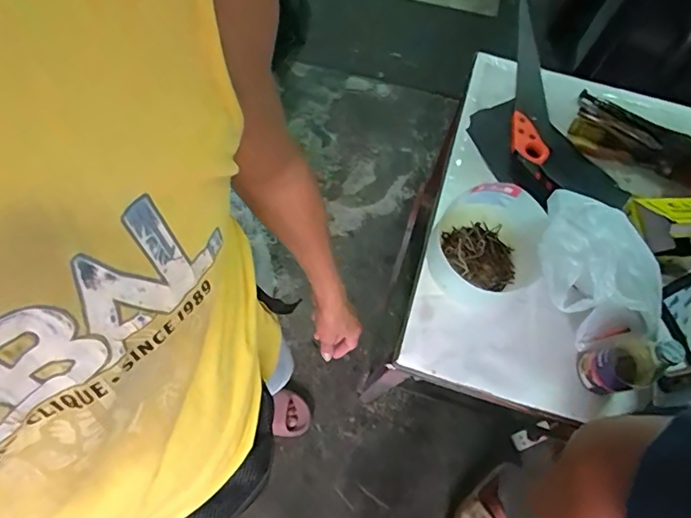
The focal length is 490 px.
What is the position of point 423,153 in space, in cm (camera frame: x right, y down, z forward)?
(26.6, -36.2, 168.9)

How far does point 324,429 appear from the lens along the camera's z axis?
136.8 cm

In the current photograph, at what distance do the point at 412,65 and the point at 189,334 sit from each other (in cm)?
167.6

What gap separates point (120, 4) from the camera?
7.64 inches

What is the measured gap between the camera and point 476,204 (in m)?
0.747

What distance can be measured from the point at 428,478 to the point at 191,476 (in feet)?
3.425

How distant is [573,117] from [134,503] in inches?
34.12

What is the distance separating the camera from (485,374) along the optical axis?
69.7cm

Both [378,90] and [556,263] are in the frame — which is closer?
[556,263]

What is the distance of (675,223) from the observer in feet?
2.180

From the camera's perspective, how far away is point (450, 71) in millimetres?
1750

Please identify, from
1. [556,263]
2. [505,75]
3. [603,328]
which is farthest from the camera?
[505,75]

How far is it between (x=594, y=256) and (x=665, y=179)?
0.958 feet

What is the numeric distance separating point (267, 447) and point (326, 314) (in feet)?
0.676

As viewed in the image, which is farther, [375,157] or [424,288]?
[375,157]

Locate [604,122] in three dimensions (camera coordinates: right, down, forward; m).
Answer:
(0.443, -0.234, 0.842)

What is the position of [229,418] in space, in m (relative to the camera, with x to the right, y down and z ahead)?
(-0.097, 0.133, 0.414)

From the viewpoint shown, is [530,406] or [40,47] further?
[530,406]

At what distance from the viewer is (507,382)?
0.691 meters

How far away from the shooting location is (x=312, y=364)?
146.0cm

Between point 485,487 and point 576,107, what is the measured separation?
3.101 ft

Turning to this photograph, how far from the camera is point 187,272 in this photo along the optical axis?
273mm

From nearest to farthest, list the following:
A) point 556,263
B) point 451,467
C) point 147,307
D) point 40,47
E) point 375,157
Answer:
1. point 40,47
2. point 147,307
3. point 556,263
4. point 451,467
5. point 375,157
